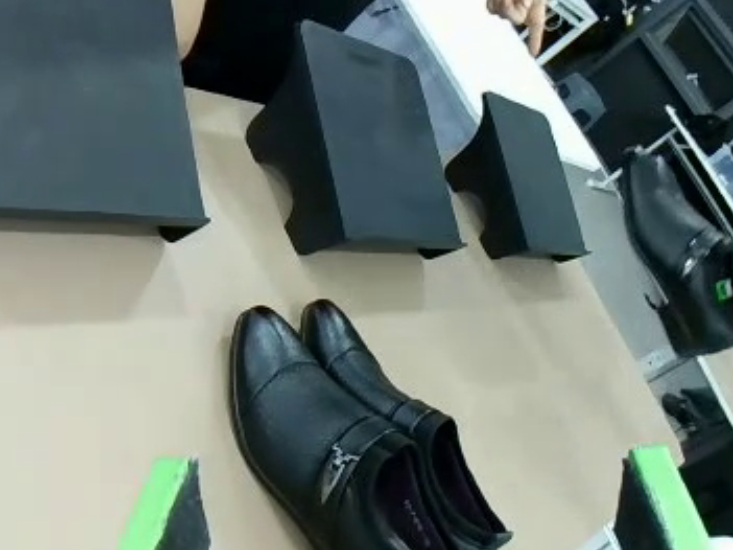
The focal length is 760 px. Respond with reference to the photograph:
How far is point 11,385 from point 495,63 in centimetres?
140.0

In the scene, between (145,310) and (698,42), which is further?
(698,42)

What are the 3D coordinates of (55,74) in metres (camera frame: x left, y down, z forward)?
(0.227, -0.143, 0.506)

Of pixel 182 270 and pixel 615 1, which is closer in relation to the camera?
pixel 182 270

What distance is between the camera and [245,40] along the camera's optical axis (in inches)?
34.01

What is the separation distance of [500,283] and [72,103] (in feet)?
2.173

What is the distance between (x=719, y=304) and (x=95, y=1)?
733mm

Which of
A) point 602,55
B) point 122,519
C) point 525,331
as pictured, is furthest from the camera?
point 602,55

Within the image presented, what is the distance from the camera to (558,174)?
1.184m

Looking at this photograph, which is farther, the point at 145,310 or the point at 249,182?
the point at 249,182

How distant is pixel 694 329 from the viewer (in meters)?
0.838

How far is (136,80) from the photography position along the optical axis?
22.38 inches

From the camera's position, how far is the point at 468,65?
1.485 metres

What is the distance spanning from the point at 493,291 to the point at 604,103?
4.429 m

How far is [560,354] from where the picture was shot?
3.440 feet

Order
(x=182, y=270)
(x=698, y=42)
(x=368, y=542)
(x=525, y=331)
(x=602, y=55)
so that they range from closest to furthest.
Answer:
1. (x=368, y=542)
2. (x=182, y=270)
3. (x=525, y=331)
4. (x=698, y=42)
5. (x=602, y=55)

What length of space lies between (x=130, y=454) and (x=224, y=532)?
87 mm

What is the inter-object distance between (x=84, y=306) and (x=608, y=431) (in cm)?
76.0

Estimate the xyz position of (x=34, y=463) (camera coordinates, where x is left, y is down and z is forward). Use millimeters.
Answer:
(211, 119, 440)

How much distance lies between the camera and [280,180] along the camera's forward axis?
795 millimetres

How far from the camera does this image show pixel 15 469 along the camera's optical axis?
16.86 inches

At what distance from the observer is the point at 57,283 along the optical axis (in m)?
0.527

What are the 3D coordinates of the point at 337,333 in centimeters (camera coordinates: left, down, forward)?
(2.6, 5.1, 66.0)
